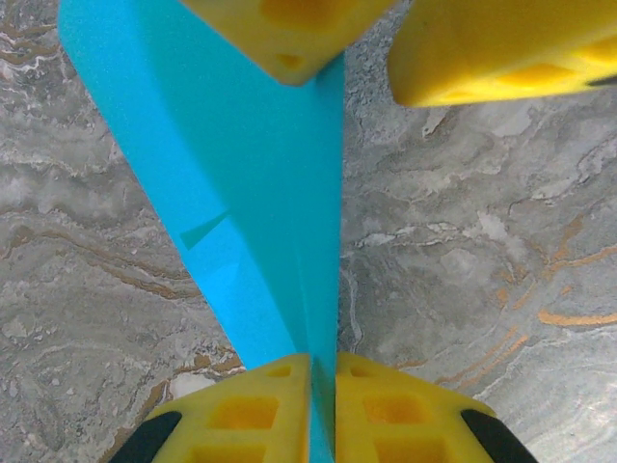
(1) need distance the marbled table at (471,250) to the point at (386,396)
[cm]
Solution: approx. 5.5 centimetres
(2) Tell me the distance from the viewpoint to the point at (144,279). [cm]
Solution: approx. 12.8 centimetres
(3) Guess how far the point at (368,392) is from the lens. [cm]
Solution: approx. 7.0 centimetres
(4) Is the marbled table at (471,250) more than 7 centimetres from where the picture was taken? Write 1 for yes and 0 for no.
Solution: 1
